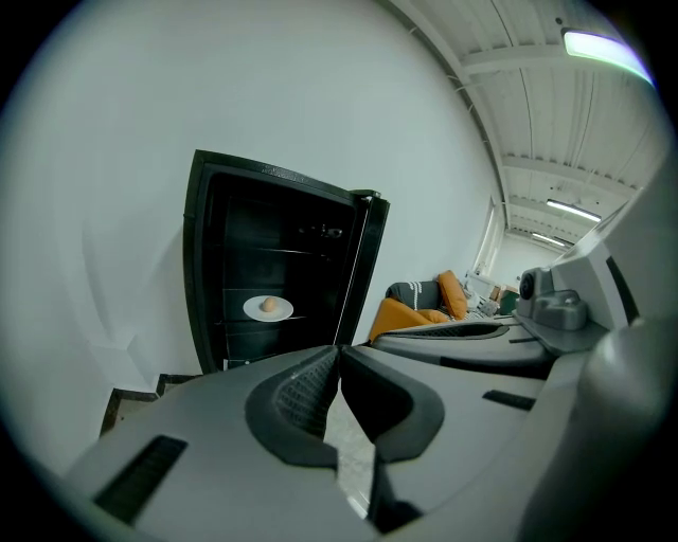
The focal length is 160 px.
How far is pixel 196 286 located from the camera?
0.806 ft

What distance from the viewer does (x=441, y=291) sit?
160.7 cm

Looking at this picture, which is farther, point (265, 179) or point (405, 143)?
point (405, 143)

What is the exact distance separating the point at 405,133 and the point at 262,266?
107.1 centimetres

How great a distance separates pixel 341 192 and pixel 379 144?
24.25 inches

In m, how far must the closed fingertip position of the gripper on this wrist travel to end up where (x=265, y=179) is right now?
0.31

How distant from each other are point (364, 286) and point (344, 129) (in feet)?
2.27

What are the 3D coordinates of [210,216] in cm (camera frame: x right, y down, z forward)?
(-25.3, -10.6, 25.4)

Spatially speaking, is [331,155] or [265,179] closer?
[265,179]

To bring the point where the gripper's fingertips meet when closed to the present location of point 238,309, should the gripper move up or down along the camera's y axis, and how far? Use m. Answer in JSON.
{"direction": "down", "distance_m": 0.110}

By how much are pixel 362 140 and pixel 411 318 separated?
1079mm

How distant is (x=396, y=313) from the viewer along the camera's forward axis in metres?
1.08

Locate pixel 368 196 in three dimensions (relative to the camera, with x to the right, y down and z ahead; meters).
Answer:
(0.068, -0.179, 0.360)

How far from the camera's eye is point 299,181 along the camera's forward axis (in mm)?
292

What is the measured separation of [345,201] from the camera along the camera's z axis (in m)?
0.37

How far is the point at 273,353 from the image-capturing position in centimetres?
77.8

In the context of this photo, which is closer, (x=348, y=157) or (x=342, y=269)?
(x=342, y=269)

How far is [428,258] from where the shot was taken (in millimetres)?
1352

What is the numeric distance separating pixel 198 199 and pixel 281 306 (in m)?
0.39

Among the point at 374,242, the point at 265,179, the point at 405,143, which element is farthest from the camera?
the point at 405,143

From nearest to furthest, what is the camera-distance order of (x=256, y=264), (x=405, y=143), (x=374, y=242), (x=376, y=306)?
(x=374, y=242), (x=256, y=264), (x=405, y=143), (x=376, y=306)

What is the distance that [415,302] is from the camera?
1.26 metres

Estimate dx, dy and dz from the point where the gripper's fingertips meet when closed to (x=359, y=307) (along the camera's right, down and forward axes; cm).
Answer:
(4.8, 5.1, 33.5)

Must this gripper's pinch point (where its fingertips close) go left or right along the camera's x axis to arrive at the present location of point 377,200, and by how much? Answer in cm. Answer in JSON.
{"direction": "right", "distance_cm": 8.2}

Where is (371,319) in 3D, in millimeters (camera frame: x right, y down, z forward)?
(244, 377, 1196)

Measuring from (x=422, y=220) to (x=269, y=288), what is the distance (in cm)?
112.0

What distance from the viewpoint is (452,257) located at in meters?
1.70
